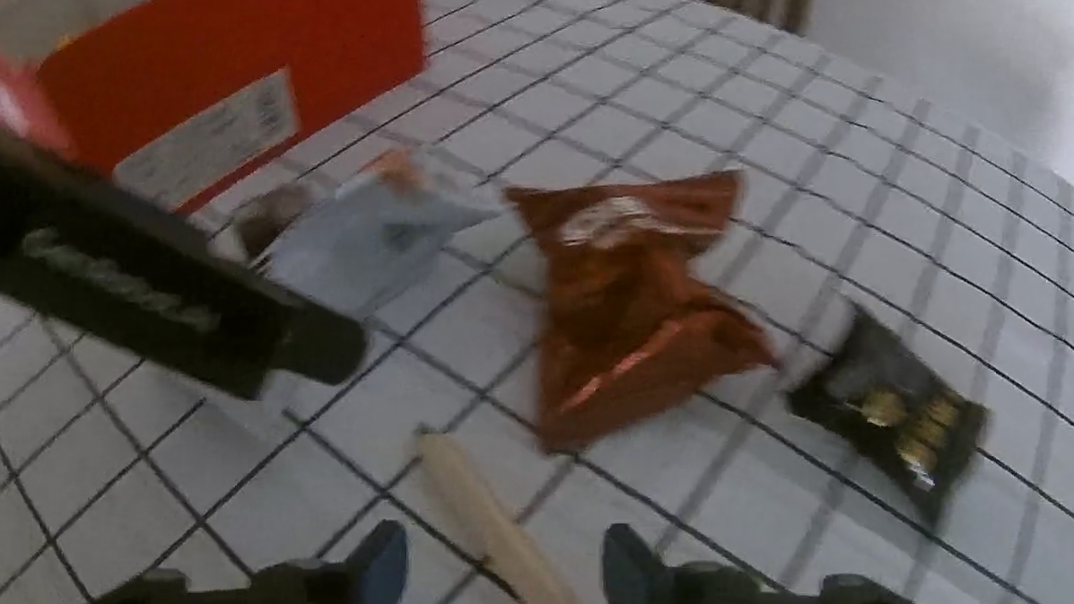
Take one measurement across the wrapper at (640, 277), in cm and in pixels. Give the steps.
Physical span ≈ 7.2 cm
Endpoints: (629, 185), (658, 412)
Apparent span = √((658 - 629)² + (412 - 185)²) = 229 px
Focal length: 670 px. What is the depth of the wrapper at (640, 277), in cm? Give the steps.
Distance from the camera = focal length × physical span / apparent span = 670 × 7.2 / 229 = 21.1 cm
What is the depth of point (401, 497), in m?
0.197
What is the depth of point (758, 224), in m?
0.271
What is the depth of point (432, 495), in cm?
19.7
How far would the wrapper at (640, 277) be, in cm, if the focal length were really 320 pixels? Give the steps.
Distance from the camera = focal length × physical span / apparent span = 320 × 7.2 / 229 = 10.1 cm
